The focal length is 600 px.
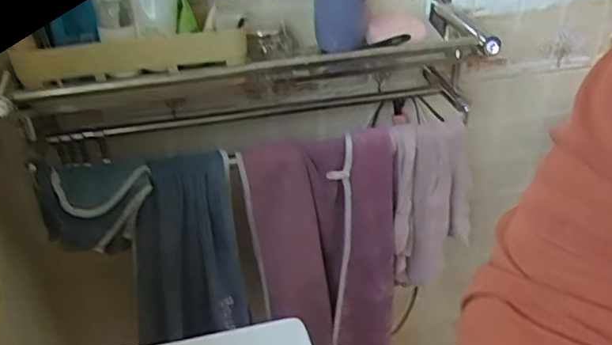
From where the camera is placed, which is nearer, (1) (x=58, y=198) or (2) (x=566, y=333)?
(2) (x=566, y=333)

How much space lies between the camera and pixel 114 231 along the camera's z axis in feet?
2.399

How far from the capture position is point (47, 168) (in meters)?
0.711

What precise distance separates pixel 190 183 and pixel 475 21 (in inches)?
17.80

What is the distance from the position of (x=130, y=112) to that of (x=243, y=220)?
20.1 centimetres

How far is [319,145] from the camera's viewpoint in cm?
75.5

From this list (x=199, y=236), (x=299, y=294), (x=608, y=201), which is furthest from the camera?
(x=299, y=294)

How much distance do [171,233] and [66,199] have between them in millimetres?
134

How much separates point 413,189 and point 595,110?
22.99 inches

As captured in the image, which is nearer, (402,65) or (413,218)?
(402,65)

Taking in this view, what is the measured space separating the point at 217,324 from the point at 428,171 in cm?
36.5

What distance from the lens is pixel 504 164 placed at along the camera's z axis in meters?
1.006

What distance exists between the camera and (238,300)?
84.8 centimetres

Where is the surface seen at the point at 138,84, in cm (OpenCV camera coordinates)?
(-18.7, -9.9, 67.8)

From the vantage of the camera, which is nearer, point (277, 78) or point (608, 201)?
point (608, 201)

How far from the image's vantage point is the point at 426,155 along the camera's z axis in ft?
2.690

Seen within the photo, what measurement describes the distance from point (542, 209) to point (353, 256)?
1.961 ft

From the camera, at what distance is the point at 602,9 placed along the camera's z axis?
2.896 ft

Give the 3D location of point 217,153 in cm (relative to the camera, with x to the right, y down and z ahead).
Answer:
(-10.8, -2.4, 73.6)

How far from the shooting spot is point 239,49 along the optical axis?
2.392 ft

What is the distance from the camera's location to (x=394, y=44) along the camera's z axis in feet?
2.390

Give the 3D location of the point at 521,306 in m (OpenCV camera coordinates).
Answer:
(0.090, 0.056, 0.251)

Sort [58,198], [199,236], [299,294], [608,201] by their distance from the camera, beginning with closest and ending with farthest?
[608,201]
[58,198]
[199,236]
[299,294]
